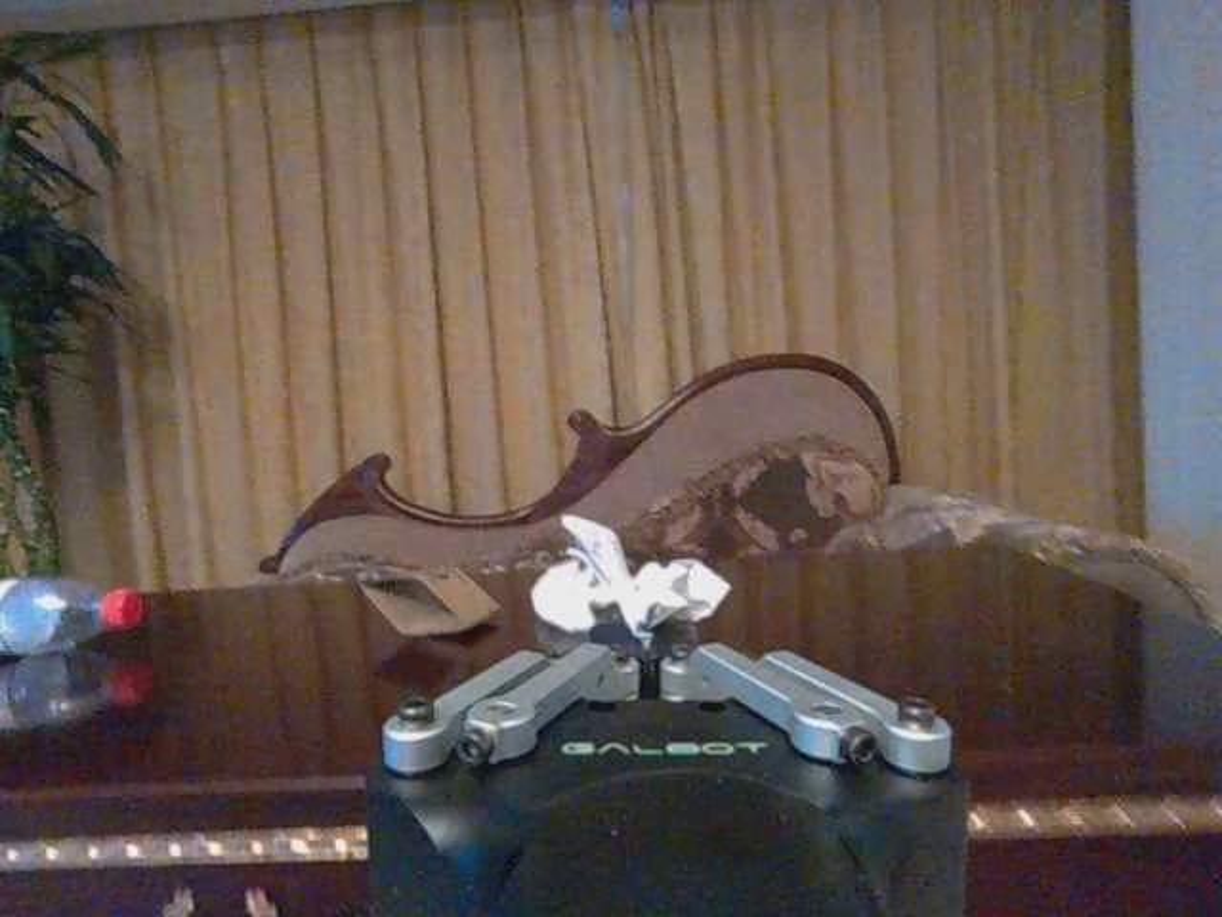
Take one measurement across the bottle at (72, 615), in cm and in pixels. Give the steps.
Physical size ~ 5.1 cm
Endpoints: (72, 581), (72, 644)
Size in pixels = 644 - 581 = 63 px
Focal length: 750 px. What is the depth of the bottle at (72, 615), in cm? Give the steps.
Distance = focal length * physical size / size in pixels = 750 * 5.1 / 63 = 60.7 cm
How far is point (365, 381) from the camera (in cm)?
249.5
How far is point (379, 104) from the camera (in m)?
2.42
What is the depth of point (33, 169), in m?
2.02
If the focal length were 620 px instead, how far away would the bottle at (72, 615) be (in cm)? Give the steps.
Distance = focal length * physical size / size in pixels = 620 * 5.1 / 63 = 50.2 cm
